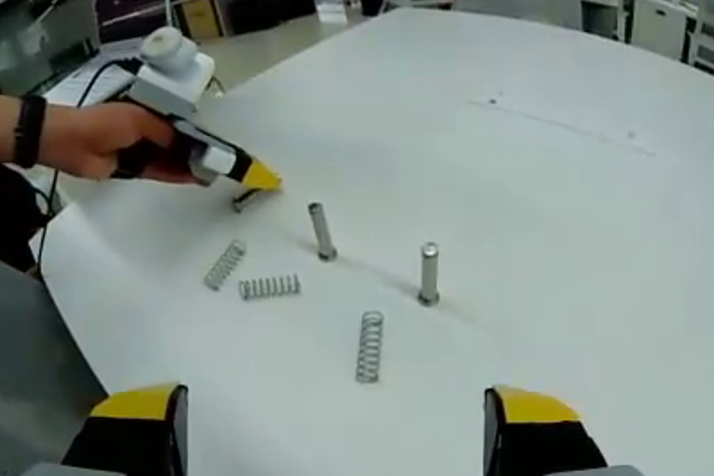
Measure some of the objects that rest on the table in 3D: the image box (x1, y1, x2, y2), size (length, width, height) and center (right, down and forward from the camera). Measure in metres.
1. metal bolt: [419, 242, 440, 306], [0.011, 0.008, 0.057], [0.053, 0.030, 0.274] m

